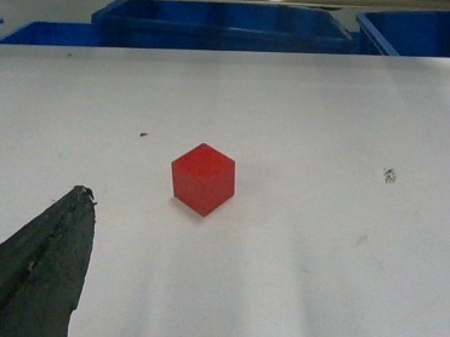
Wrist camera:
**Question:** Does the magnetic block fit in 3 cm of space side to side?
**Answer:** no

